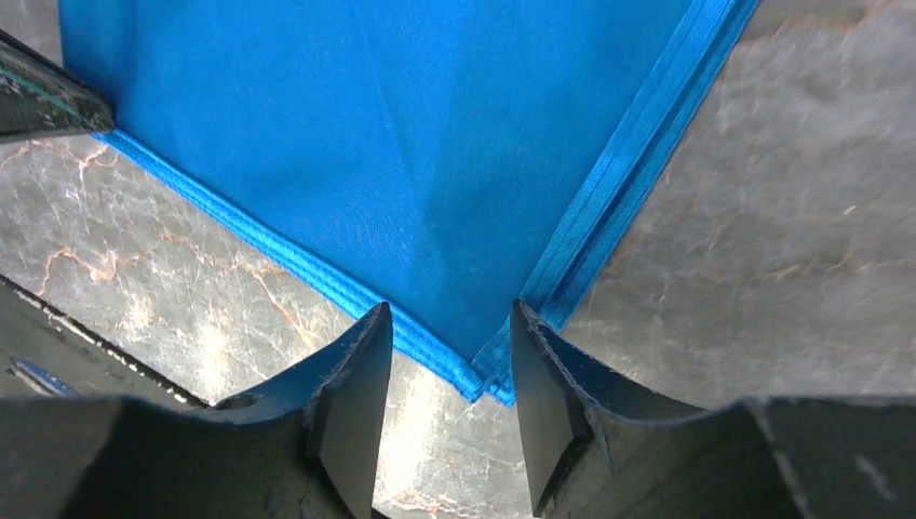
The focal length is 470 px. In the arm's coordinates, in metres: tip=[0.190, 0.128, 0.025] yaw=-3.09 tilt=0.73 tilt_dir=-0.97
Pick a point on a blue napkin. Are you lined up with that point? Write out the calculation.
Blue napkin: at (425, 143)
Where the gripper would land, going straight down: (472, 295)
Offset right in the image ≈ -0.016 m
Offset up in the image ≈ 0.052 m
Image right, in the arm's axes = (cos(yaw), sin(yaw)) = (cos(-3.09), sin(-3.09)) = (-0.999, -0.052)
Image up, in the arm's axes = (-sin(yaw), cos(yaw)) = (0.052, -0.999)
Move = offset right × image right + offset up × image up = -0.016 × (-0.999, -0.052) + 0.052 × (0.052, -0.999) = (0.019, -0.051) m
Target = tip + move = (0.190, 0.128) + (0.019, -0.051) = (0.209, 0.077) m
Distance to move = √(0.019² + (-0.051)²) = 0.054 m
Lined up (within 0.02 m)? 0.054 ≥ 0.02, so no
